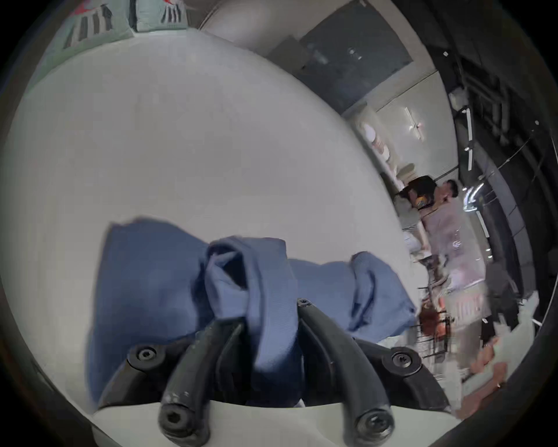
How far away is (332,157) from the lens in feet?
1.331

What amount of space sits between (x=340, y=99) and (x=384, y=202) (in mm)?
2660

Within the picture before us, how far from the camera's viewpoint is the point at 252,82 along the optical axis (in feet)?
1.121

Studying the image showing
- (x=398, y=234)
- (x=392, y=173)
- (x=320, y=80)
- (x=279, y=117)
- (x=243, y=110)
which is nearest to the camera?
(x=243, y=110)

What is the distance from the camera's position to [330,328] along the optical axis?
0.214 feet

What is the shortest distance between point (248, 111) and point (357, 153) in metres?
0.683

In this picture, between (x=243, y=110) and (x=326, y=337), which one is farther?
(x=243, y=110)

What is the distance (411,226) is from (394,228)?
0.965 metres

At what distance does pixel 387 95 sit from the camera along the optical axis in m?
1.962

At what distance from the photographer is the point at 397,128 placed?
2.526 meters

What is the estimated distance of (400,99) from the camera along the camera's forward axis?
194.7cm

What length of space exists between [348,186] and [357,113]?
114.66 inches

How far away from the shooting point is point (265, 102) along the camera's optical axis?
0.317 meters

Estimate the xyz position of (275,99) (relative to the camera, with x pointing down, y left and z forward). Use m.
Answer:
(-0.333, 0.011, 0.364)

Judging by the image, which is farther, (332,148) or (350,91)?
(350,91)

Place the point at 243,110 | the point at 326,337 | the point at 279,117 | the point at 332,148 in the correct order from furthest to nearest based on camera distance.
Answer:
the point at 332,148 > the point at 279,117 > the point at 243,110 > the point at 326,337

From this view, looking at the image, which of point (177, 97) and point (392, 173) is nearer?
point (177, 97)

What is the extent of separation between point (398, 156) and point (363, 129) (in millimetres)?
1473

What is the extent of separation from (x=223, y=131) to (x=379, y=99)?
3.401m

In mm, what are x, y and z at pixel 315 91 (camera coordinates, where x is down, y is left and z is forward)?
(-2182, -600, 2136)

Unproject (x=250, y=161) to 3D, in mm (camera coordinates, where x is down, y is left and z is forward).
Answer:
(-76, 36, 194)

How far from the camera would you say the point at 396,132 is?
2600 mm

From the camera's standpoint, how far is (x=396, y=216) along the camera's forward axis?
744mm
